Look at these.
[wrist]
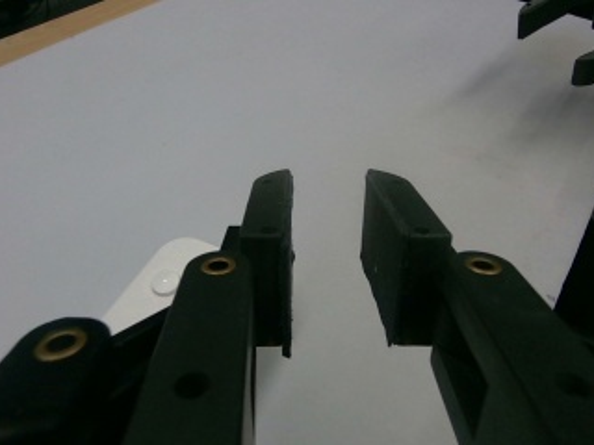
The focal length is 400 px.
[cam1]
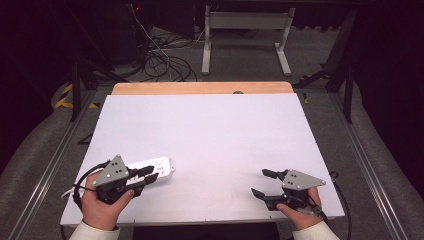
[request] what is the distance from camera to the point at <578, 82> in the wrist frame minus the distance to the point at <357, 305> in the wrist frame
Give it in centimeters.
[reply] 3.9
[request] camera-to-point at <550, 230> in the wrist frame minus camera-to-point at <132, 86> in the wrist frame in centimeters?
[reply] -11.2
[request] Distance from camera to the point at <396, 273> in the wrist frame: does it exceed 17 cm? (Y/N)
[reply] N
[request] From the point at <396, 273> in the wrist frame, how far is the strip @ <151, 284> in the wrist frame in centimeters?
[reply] 15.7
